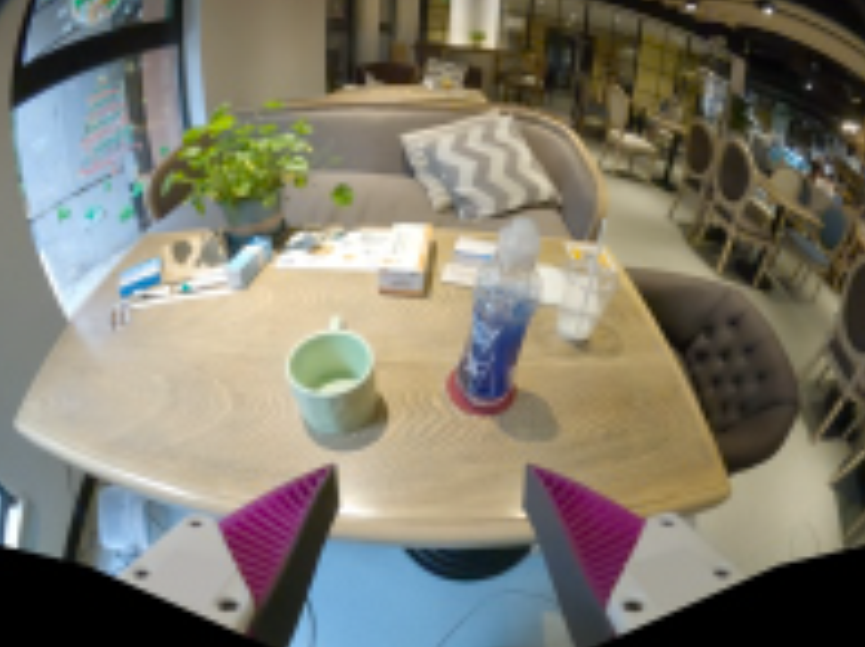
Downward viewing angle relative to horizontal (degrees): 42 deg
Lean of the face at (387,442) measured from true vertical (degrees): 90 deg
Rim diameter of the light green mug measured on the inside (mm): 93 mm
